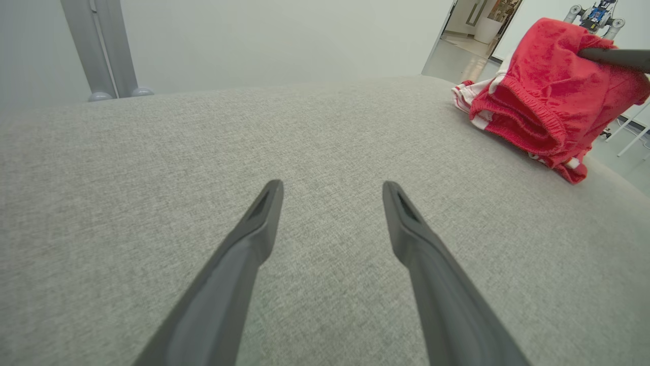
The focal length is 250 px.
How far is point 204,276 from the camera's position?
0.209 feet

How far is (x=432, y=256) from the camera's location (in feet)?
0.23

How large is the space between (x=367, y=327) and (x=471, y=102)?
34.0cm

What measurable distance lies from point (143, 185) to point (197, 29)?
1.480 ft

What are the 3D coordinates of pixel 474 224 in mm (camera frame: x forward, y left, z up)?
(178, -108, -37)

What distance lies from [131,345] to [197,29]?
1.761 ft

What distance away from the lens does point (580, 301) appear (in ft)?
0.51

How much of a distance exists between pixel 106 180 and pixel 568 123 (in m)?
0.41

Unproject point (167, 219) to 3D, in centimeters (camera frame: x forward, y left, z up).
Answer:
(12.7, 8.2, -2.4)

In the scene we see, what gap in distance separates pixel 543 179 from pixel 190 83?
2.013 ft

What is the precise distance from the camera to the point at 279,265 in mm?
122

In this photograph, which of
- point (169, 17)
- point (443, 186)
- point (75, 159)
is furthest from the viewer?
point (169, 17)

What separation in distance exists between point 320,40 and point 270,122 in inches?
20.02

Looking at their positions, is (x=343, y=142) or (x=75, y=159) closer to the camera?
(x=75, y=159)

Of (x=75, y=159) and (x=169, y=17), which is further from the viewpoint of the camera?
(x=169, y=17)

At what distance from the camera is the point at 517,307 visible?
13.7 centimetres

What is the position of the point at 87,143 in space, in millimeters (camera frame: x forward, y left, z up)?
(160, 160, 21)

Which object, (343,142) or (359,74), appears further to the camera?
(359,74)

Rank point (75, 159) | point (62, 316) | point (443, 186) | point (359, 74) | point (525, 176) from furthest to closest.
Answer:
point (359, 74) → point (525, 176) → point (443, 186) → point (75, 159) → point (62, 316)

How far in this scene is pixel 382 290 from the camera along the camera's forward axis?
0.12 metres

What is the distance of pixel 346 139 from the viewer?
22.6 centimetres

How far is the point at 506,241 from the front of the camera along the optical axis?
0.570 ft

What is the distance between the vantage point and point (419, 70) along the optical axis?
98.6 cm
